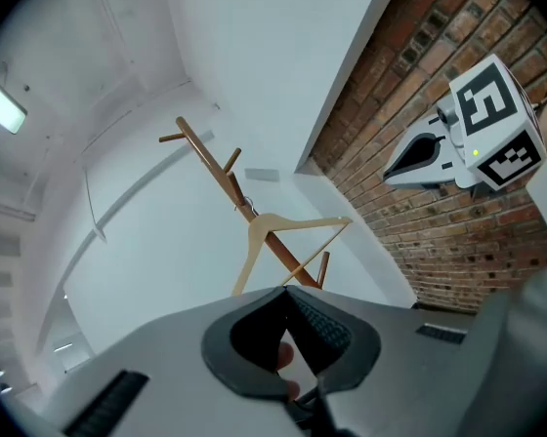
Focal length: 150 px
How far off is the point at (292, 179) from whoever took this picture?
About 0.873 meters.
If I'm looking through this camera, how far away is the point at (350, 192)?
About 0.789 meters.
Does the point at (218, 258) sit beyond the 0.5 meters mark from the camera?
Yes.
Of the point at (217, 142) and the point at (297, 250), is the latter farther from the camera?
No.
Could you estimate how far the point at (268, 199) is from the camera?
About 0.963 meters.
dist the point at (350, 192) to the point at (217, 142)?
About 1.018 meters.
